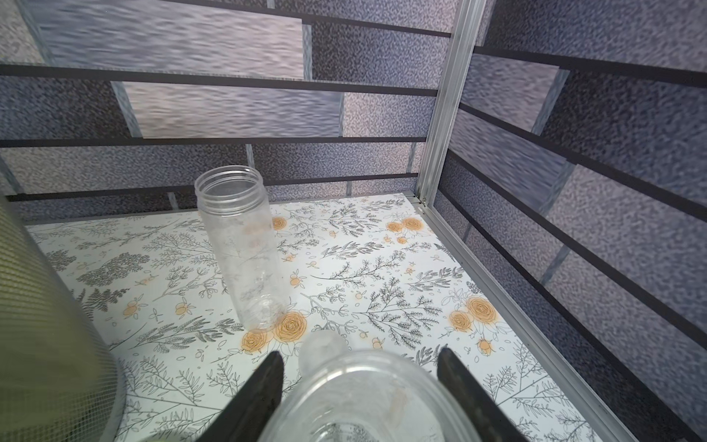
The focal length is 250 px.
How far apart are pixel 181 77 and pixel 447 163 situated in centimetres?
53.7

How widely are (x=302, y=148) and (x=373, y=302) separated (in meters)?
0.333

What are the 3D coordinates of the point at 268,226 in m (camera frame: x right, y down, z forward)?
(-0.083, 0.003, 0.232)

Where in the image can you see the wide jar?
[367, 398]

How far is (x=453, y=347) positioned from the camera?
11.95 inches

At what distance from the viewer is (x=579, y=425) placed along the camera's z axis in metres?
0.250

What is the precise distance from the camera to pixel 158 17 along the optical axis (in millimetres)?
356

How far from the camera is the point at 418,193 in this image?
64.6cm

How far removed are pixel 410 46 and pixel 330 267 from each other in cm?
41.6

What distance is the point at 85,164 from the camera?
417 mm

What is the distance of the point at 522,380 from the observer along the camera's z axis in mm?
279

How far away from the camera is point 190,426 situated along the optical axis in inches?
8.70

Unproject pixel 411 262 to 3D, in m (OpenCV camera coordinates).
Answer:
(0.091, 0.061, 0.413)

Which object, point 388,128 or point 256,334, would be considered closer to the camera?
point 256,334

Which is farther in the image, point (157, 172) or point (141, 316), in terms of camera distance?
point (157, 172)

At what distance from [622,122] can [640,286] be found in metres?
0.170

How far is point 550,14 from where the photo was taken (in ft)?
1.082

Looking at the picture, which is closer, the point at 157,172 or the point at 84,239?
the point at 84,239
